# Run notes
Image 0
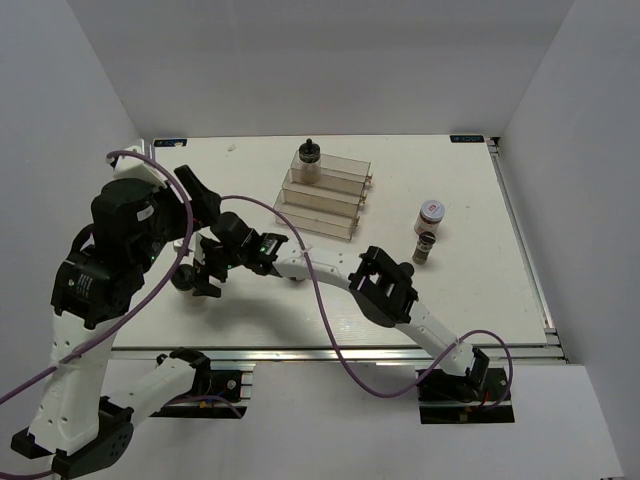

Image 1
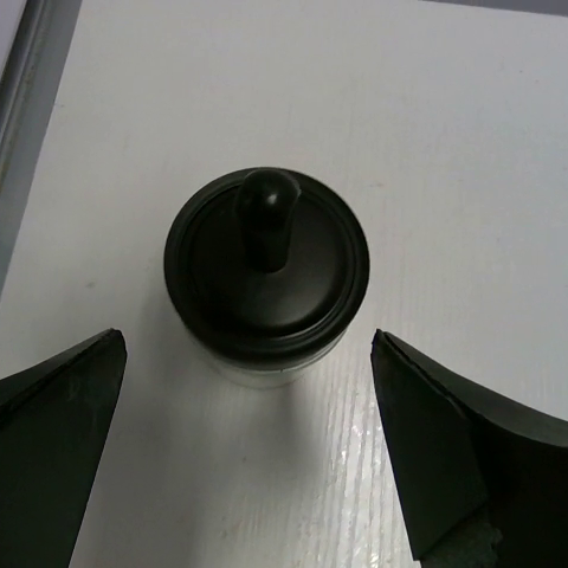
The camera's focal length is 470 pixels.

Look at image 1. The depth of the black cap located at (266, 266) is 5.1 inches.
